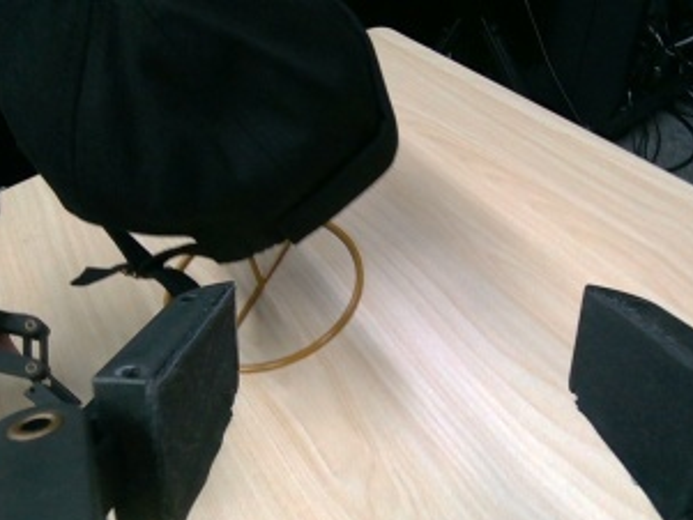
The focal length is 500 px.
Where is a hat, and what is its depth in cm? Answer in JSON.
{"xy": [180, 118], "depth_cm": 20.4}
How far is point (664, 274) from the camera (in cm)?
36.2
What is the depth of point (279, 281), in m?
0.40
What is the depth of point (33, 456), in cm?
5.6
